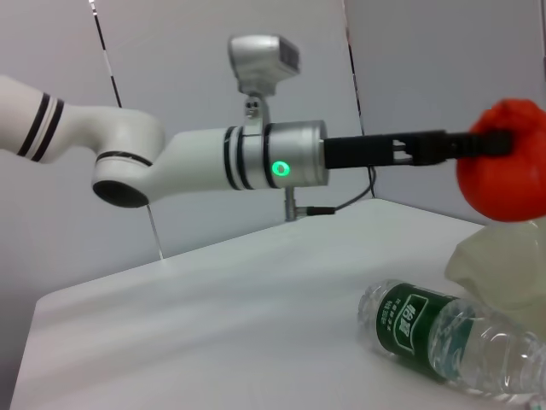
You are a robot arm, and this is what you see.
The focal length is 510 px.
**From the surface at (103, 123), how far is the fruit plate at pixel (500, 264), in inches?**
15.8 in

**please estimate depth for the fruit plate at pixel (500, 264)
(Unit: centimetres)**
50.5 cm

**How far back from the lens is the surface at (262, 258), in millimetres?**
748 mm

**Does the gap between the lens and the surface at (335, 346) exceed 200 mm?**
yep

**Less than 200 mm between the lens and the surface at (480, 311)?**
nope

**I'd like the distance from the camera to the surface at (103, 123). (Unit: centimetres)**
48.3 cm

